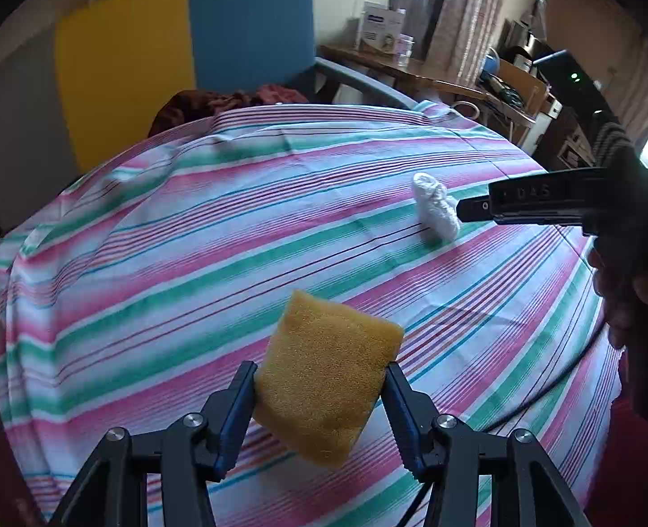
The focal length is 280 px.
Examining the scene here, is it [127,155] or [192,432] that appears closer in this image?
[192,432]

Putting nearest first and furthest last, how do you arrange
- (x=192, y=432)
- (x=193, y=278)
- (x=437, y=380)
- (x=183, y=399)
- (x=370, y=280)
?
(x=192, y=432), (x=183, y=399), (x=437, y=380), (x=193, y=278), (x=370, y=280)

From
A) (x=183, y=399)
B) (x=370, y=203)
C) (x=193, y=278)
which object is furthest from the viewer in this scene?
(x=370, y=203)

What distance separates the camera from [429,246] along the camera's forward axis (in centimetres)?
23.7

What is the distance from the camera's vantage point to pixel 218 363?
0.485 feet

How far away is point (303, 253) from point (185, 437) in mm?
163

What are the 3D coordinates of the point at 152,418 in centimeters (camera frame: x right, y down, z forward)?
(-10.0, 8.6, 11.7)

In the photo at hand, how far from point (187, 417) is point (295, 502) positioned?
9.0 cm

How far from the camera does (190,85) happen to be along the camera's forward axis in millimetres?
563

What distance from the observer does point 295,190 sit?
25.4 centimetres

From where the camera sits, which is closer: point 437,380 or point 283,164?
point 437,380

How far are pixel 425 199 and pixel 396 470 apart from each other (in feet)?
0.693

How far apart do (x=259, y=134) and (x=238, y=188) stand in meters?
0.079

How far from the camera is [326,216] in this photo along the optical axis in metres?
0.238

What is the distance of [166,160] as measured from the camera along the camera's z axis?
23.6 cm

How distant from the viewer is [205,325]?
0.161 m

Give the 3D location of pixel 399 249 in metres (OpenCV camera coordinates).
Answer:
(0.064, -0.013, 0.229)

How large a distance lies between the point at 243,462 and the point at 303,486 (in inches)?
1.37

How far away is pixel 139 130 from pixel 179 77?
178mm

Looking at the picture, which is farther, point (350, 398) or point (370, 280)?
point (370, 280)

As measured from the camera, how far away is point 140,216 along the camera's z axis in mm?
201

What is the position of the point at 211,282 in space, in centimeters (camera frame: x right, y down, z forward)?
(-7.9, 1.2, 18.1)

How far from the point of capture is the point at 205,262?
0.626ft
